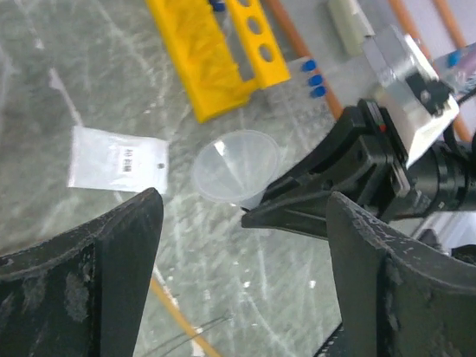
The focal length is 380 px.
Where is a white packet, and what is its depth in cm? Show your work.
Location: (118, 161)
Edge pixels: (71, 156), (167, 164)
Size in pixels = √((167 − 71)² + (164 − 156)²) = 96 px
Real size ≈ 9.3 cm
Distance = focal length × real size / size in pixels = 380 × 9.3 / 96 = 36.8 cm
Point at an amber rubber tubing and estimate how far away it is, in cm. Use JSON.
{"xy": [286, 22], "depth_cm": 53.3}
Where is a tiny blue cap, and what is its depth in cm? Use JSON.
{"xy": [317, 80], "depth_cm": 45.7}
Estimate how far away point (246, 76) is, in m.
0.50
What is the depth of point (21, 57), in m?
0.34
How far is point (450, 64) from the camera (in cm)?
52.0
